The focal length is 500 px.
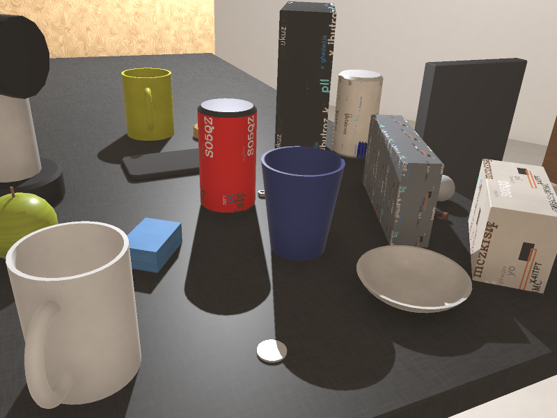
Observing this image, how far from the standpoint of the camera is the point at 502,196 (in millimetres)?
467

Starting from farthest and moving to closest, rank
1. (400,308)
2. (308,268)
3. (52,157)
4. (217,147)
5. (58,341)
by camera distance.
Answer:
(52,157) → (217,147) → (308,268) → (400,308) → (58,341)

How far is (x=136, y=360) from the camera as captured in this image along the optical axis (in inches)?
14.01

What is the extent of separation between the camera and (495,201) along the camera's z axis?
0.455 metres

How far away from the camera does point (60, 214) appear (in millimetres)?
567

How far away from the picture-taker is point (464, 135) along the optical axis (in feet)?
6.493

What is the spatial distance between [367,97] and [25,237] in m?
0.525

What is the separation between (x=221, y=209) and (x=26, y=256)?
26.7cm

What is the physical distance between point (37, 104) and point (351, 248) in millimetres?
737

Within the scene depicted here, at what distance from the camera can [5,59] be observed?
492 mm

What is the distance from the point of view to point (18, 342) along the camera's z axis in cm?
38.1

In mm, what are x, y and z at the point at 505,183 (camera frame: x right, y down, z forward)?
(224, -25, 494)

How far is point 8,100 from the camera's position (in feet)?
1.724

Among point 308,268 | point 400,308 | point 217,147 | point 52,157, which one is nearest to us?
point 400,308

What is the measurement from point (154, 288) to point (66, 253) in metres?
0.109

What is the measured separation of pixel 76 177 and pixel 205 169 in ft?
0.687

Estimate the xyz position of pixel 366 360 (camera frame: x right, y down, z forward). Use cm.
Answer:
(6.7, 11.5, 37.8)

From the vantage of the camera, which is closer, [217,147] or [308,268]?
[308,268]

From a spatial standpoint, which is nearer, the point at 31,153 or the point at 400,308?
the point at 400,308

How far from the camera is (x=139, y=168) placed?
26.67 inches

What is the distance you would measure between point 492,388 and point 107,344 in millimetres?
281

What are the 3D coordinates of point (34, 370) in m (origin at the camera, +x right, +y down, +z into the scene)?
(-0.132, 0.088, 0.271)
